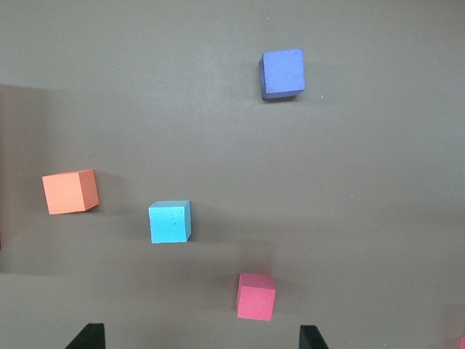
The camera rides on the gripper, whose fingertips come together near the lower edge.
[request] Which direction, left or right, aligns the end effector with the blue block at (281, 67)?
[reply] right
[request] Does the robot need to move its hand up or down, as its camera sees things, to point at the blue block at (281, 67)?
[reply] up
[request] how far do I still have to push forward to be even with the blue block at (281, 67)
In m, please. A rough figure will do.
[reply] 0.34 meters
